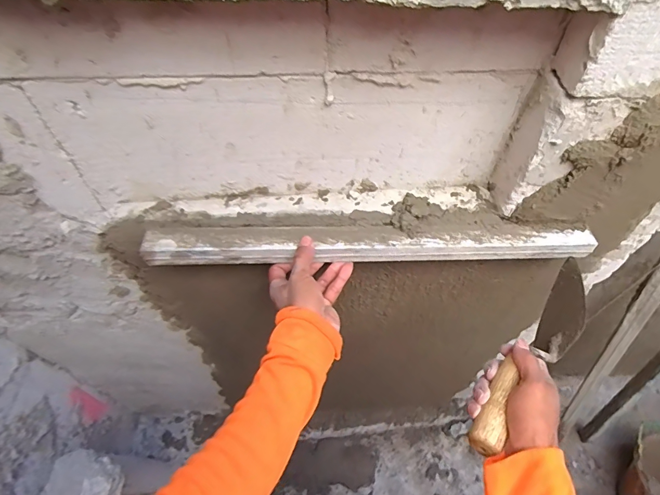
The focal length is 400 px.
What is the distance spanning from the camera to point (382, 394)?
4.120 ft

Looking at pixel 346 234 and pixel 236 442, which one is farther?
pixel 346 234

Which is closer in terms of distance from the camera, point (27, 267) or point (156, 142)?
point (156, 142)

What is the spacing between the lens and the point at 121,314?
2.419 ft

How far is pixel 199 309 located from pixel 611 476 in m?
1.48

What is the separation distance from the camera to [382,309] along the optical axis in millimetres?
752

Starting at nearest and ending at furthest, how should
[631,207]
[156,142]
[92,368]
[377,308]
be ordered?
[156,142]
[631,207]
[377,308]
[92,368]

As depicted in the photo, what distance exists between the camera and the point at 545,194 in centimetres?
49.0

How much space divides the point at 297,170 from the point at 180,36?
0.663ft

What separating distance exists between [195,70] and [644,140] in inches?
19.20

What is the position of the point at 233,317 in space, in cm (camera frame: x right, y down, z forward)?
(-17.6, 13.0, 75.2)

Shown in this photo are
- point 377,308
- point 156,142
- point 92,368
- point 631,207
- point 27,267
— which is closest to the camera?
point 156,142

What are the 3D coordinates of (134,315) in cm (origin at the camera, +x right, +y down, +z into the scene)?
(-35.0, 12.4, 74.4)

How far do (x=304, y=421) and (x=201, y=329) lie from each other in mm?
421

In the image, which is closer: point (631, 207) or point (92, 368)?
point (631, 207)

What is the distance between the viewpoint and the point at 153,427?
52.14 inches

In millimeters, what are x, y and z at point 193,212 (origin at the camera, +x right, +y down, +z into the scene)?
(-178, -46, 539)

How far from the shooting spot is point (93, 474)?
0.83 meters

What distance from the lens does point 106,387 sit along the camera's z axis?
1.07 meters

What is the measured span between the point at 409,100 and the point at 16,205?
0.49 metres

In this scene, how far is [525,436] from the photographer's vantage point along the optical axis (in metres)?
0.36

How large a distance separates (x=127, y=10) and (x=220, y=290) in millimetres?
420

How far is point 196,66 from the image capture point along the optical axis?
396mm
